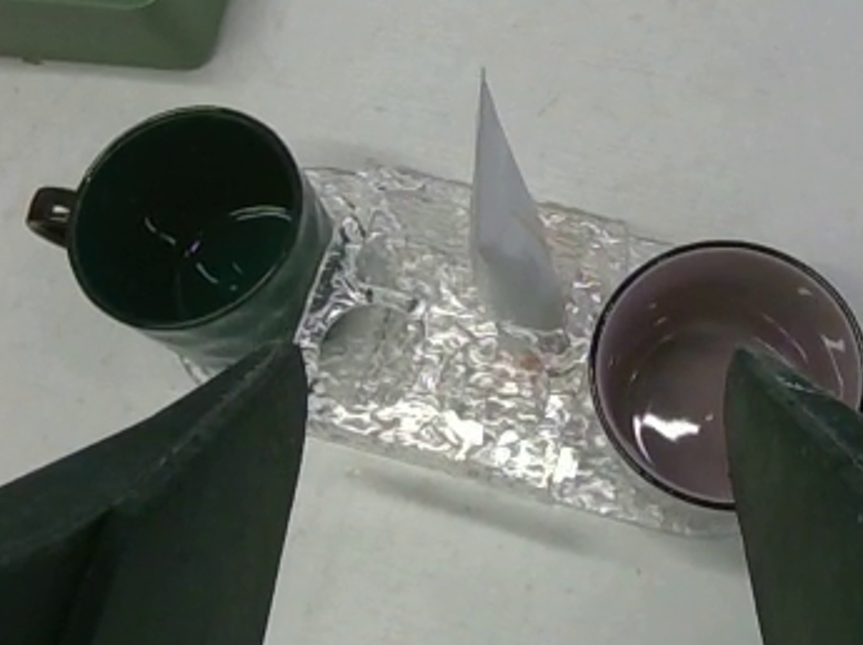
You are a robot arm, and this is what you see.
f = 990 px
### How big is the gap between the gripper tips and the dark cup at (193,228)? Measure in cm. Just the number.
31.6

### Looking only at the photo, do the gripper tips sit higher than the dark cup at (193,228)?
no

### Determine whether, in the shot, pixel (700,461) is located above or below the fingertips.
below

